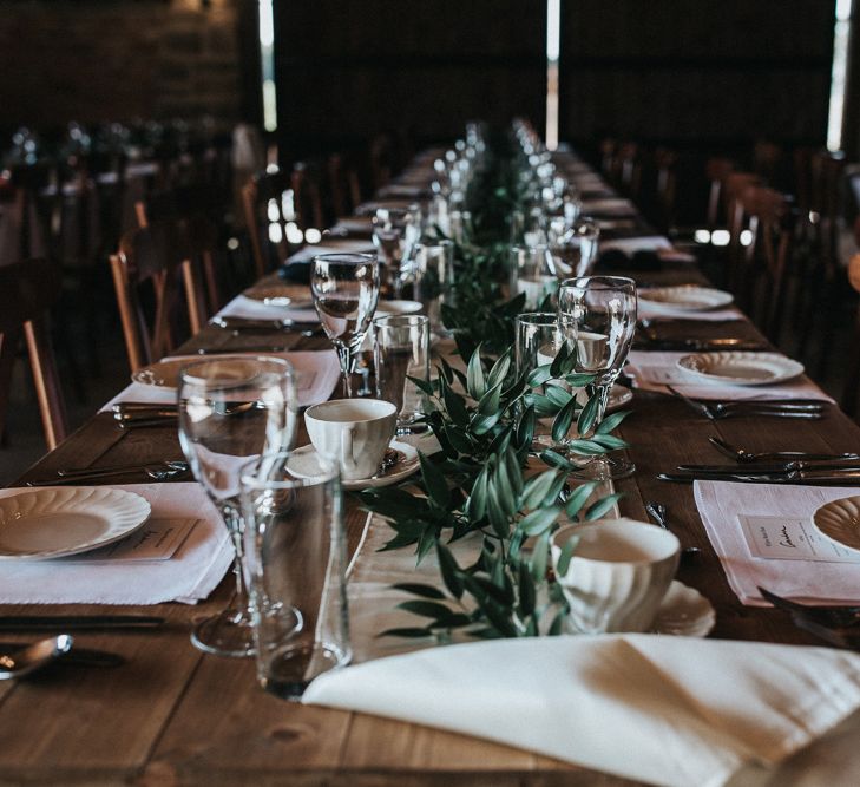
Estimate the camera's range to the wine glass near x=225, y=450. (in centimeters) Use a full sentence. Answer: The camera sees the wine glass near x=225, y=450 at a depth of 113.9 cm.
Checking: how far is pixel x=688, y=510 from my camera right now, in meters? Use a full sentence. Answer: Pixel x=688, y=510 has a depth from the camera of 1.387 m.
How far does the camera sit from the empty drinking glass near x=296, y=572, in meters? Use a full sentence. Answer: The empty drinking glass near x=296, y=572 is at a depth of 1.116 m.
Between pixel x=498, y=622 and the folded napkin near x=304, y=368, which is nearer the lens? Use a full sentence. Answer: Of the folded napkin near x=304, y=368 and pixel x=498, y=622, the shallower in depth is pixel x=498, y=622.
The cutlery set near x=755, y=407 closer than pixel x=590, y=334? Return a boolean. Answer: false
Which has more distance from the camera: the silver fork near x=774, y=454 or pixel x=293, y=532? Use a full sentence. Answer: Checking pixel x=293, y=532 against the silver fork near x=774, y=454, the farther from the camera turns out to be the silver fork near x=774, y=454.
